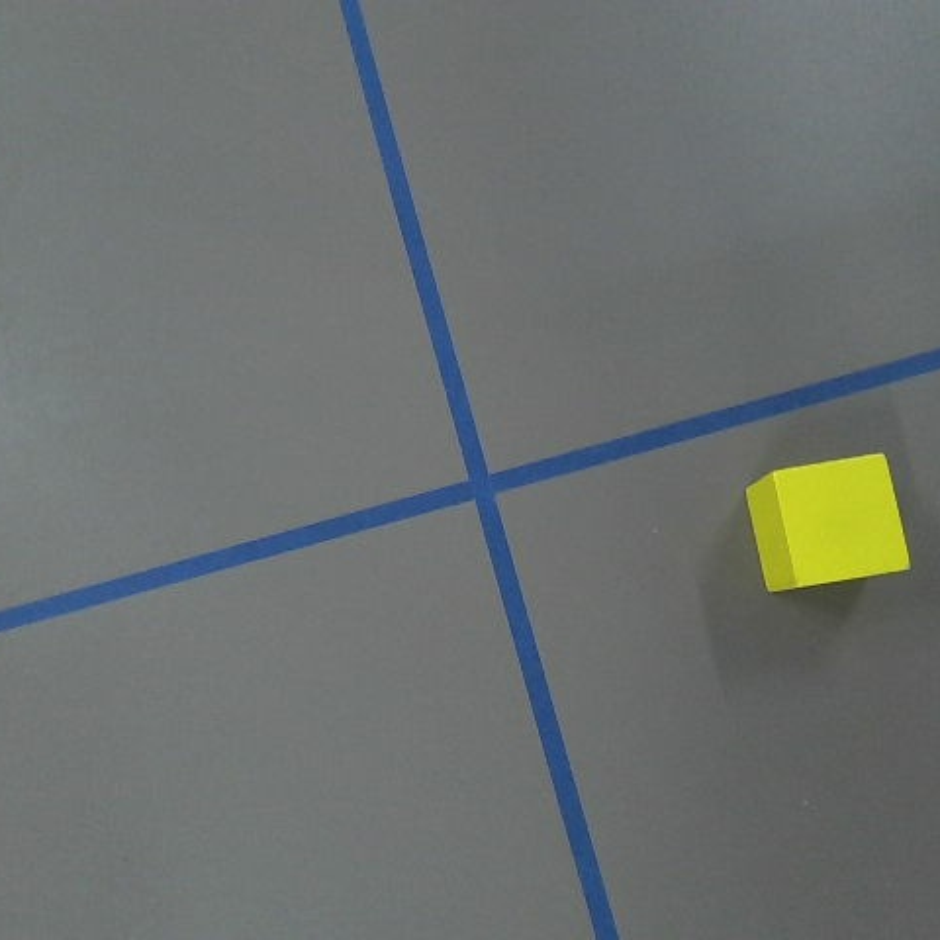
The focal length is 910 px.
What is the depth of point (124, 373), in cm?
45.5
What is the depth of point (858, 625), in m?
0.429
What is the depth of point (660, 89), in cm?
46.5
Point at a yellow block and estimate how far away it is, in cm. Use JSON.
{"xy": [825, 519], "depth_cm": 38.9}
